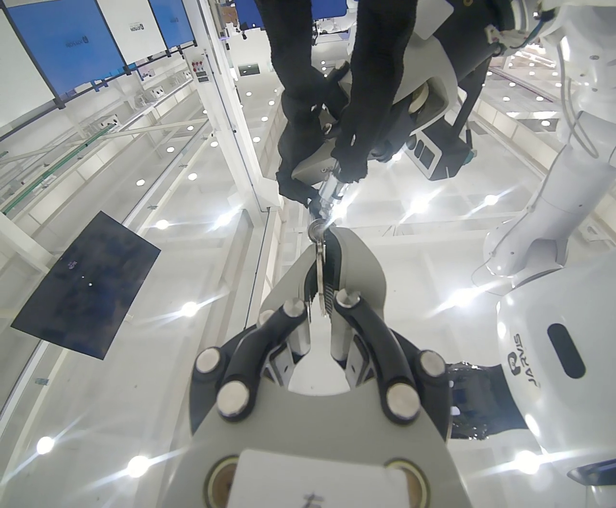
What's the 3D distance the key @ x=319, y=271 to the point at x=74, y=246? 12.2 feet.
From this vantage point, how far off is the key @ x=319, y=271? 0.4 feet.
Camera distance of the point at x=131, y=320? 10.9 feet.
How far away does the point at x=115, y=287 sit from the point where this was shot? 9.2 feet.
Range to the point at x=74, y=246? 8.4 feet.
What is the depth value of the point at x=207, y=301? 11.6 feet.
